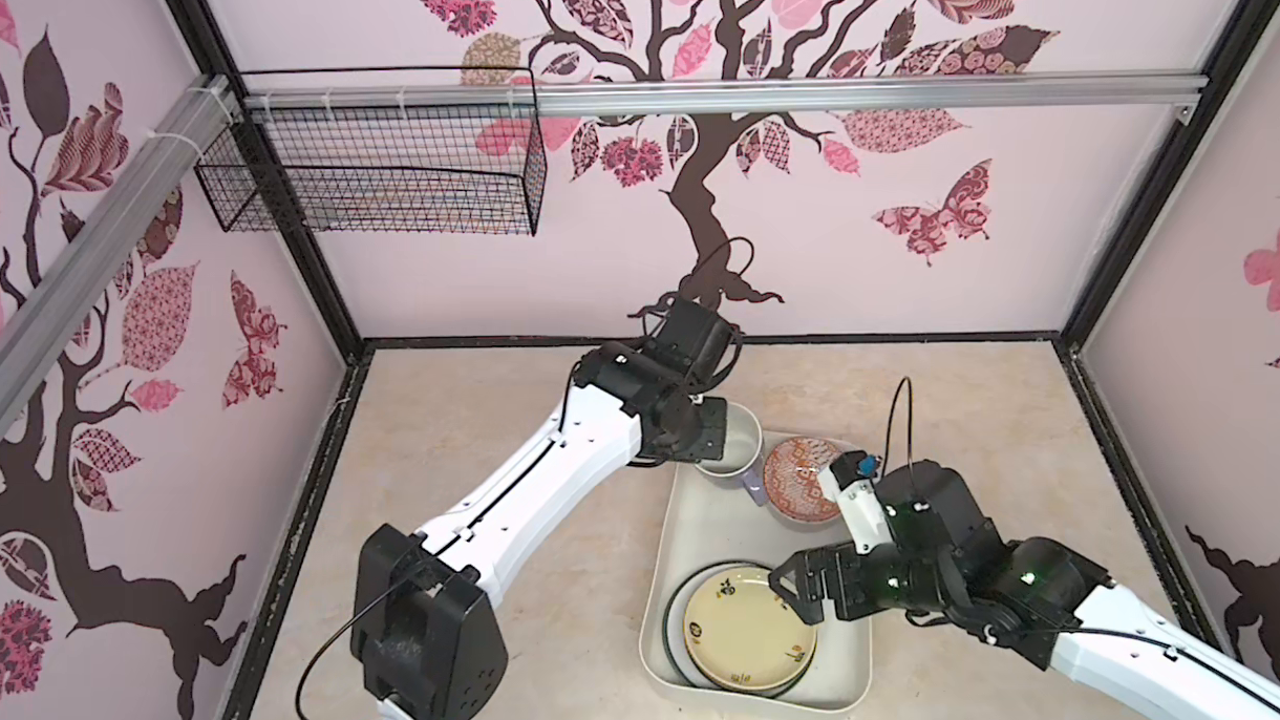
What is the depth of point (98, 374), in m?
0.734
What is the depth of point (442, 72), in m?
0.921
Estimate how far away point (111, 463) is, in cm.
75.5
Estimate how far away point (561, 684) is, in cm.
89.2
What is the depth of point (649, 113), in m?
0.980
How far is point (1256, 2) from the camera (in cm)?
85.2
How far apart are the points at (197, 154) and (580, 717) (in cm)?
74.8
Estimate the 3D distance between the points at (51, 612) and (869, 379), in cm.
102.3
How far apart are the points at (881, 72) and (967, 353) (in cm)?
46.6
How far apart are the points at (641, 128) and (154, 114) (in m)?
0.549
